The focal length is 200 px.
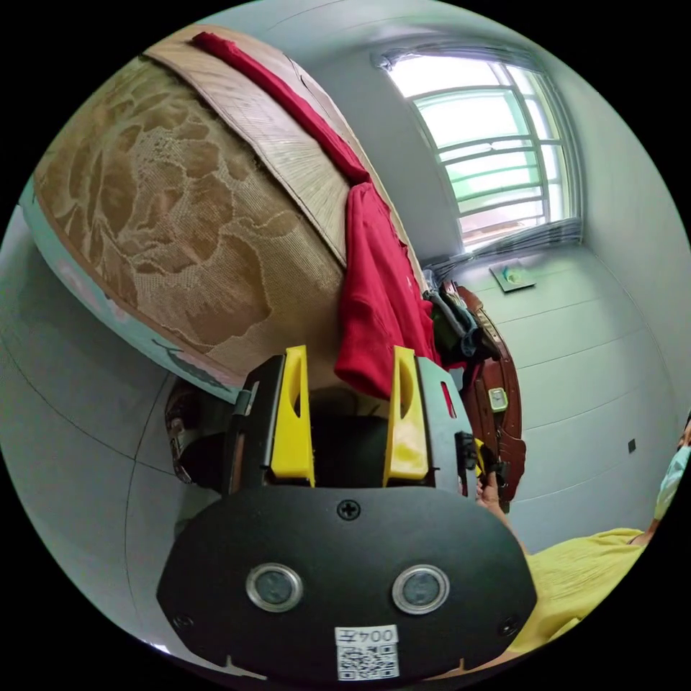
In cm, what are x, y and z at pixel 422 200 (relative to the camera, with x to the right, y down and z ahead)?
(82.3, -166.4, 176.5)

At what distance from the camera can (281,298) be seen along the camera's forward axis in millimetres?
164

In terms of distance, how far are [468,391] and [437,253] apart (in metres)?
1.859

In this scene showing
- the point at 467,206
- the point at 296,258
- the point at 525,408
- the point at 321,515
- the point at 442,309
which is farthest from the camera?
the point at 467,206

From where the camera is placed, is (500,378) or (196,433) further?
(500,378)

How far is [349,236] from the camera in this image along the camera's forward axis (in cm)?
21.7

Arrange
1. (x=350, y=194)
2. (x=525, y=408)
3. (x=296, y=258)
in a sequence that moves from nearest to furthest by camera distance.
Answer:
(x=296, y=258) < (x=350, y=194) < (x=525, y=408)

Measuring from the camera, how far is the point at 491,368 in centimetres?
154.5

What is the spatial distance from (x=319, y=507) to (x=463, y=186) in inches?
114.38

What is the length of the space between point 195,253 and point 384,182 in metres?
2.299

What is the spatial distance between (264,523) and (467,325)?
1.331 metres

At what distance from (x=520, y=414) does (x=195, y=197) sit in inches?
79.48

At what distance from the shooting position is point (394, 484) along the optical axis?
0.061 meters

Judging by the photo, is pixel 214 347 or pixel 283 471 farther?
pixel 214 347

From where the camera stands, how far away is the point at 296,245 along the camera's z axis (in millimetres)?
154

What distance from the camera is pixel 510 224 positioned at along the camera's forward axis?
1.917 m

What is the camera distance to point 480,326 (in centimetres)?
113.3

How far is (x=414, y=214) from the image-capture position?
1917 mm

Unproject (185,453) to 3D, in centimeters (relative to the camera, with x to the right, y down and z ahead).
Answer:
(-36.4, 22.7, 33.4)

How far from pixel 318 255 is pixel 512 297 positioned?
9.020 feet

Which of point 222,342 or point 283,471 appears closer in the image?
point 283,471

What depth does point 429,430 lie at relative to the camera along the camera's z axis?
73mm

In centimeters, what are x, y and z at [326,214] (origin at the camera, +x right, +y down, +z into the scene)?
(-2.3, -15.1, 19.2)
